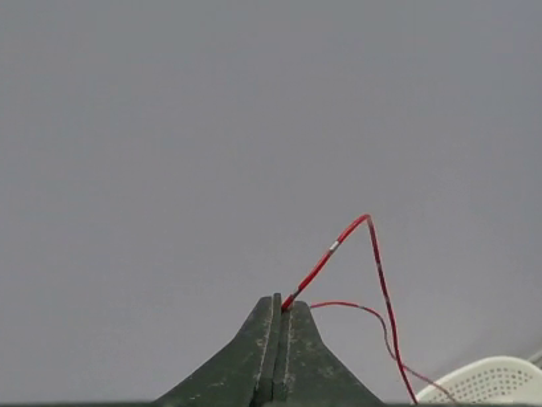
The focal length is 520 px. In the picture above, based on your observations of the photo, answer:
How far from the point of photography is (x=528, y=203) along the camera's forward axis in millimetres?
866

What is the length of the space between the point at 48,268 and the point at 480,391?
0.733 metres

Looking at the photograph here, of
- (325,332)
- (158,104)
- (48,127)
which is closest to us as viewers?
(48,127)

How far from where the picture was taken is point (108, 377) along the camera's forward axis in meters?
0.654

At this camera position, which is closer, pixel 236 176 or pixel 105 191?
pixel 105 191

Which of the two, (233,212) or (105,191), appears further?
(233,212)

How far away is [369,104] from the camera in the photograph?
2.301ft

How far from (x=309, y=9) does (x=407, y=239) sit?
1.180 feet

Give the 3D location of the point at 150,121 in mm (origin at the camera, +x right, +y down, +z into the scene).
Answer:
(-133, -90, 595)

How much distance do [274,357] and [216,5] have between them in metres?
0.555

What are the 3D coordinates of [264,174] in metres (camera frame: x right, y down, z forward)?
(-0.008, -0.036, 0.667)

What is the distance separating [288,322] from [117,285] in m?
0.548

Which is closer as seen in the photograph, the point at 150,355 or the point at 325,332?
the point at 150,355

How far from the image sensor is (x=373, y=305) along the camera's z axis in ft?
2.604

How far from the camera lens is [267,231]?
68.7 cm

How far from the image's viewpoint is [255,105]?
640mm

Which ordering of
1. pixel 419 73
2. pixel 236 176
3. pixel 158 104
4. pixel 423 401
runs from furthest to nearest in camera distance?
pixel 423 401, pixel 419 73, pixel 236 176, pixel 158 104

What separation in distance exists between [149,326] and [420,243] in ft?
1.390

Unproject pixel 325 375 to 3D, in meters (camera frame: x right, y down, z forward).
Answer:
(0.009, 0.029, 0.086)

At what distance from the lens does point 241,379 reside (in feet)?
0.279

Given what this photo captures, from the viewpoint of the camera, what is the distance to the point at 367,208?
74.1 cm

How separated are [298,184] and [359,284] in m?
0.195

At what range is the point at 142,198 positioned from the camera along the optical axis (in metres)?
0.613
